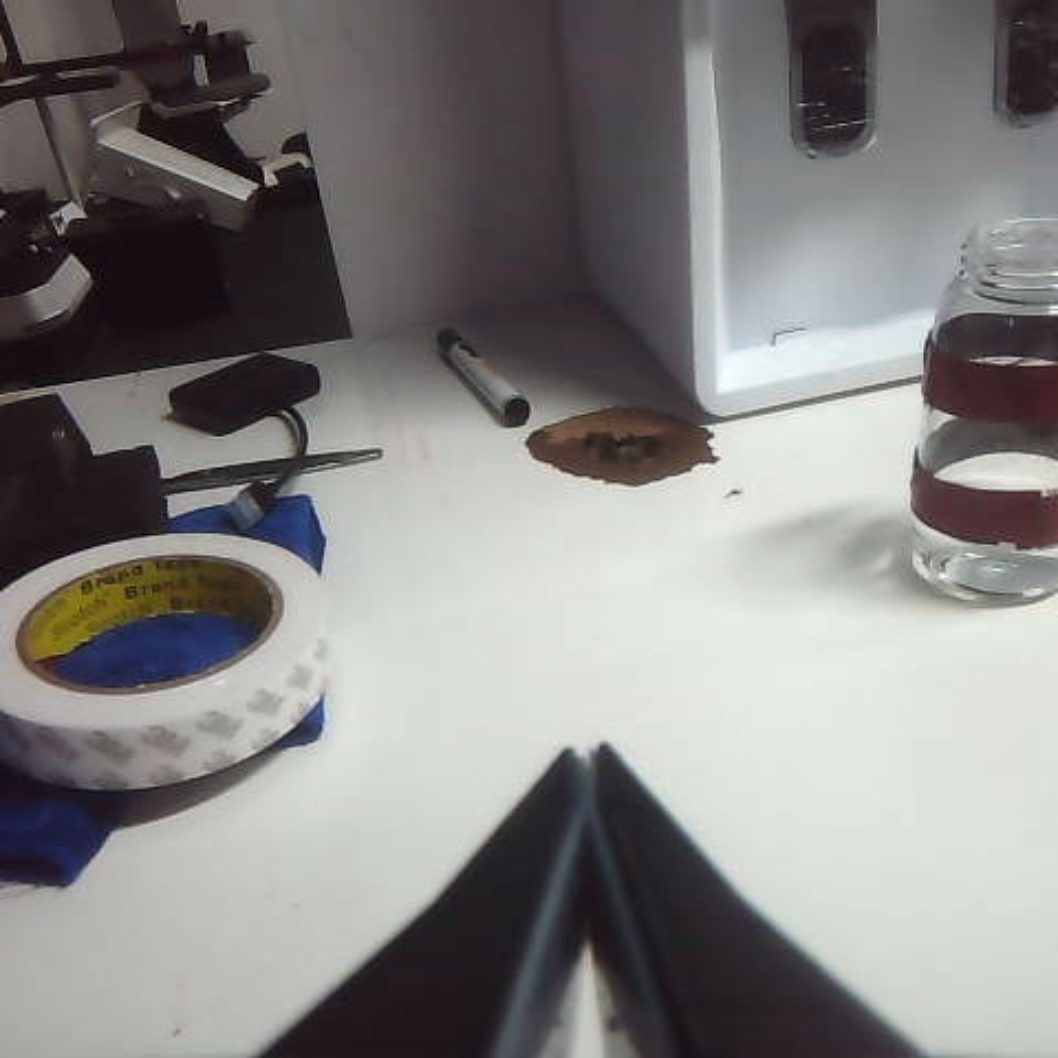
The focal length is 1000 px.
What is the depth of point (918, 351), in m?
0.546
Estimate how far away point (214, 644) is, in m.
0.359
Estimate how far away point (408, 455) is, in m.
0.542
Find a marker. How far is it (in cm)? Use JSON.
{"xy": [499, 395], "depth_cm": 57.3}
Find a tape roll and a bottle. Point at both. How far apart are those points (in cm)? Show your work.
Tape roll: pixel (67, 732), depth ≈ 29.9 cm
Bottle: pixel (1021, 369), depth ≈ 32.8 cm
Gap in the image plane ≈ 31.7 cm
Depth gap = 32.8 - 29.9 = 2.9 cm
Distance = √(gap in the image plane² + depth gap²) = √(31.7² + 2.9²) = 31.8 cm
